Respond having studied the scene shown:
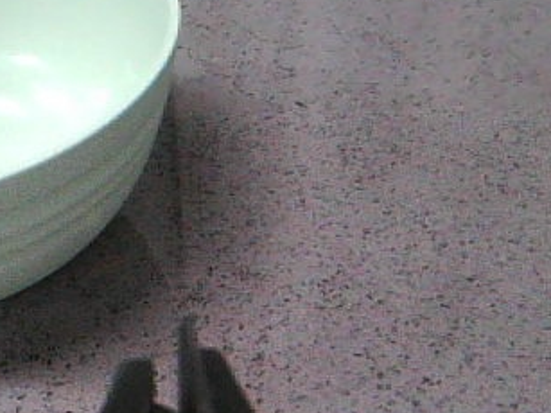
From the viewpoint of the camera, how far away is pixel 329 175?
388 millimetres

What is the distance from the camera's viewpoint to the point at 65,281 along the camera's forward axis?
13.11 inches

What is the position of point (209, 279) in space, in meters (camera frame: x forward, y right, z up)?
(0.338, -0.025, -0.028)

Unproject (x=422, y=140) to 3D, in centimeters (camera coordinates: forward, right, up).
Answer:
(40.9, 6.5, 3.0)

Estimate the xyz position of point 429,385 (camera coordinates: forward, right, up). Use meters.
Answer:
(0.309, 0.051, -0.060)

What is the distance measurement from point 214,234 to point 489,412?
12.1 centimetres

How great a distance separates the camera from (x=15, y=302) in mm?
324

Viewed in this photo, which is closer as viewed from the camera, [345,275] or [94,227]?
[94,227]

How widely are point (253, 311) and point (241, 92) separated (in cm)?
14.0

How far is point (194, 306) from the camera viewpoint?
0.328m

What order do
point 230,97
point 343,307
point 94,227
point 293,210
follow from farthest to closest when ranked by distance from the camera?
1. point 230,97
2. point 293,210
3. point 343,307
4. point 94,227

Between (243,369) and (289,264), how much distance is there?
2.11 inches

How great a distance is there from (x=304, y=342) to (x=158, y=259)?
0.067 m

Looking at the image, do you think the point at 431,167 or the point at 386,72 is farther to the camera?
the point at 386,72

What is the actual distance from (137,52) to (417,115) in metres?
0.147

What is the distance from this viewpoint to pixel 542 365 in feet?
1.044

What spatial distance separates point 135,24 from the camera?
338 mm

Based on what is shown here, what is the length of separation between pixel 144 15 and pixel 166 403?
25.3 centimetres

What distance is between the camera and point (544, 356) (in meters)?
0.321

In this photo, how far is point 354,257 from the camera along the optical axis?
35.2 cm

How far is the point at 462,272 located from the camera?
349 millimetres

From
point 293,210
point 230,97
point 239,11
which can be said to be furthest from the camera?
point 239,11

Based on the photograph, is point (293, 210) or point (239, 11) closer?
point (293, 210)
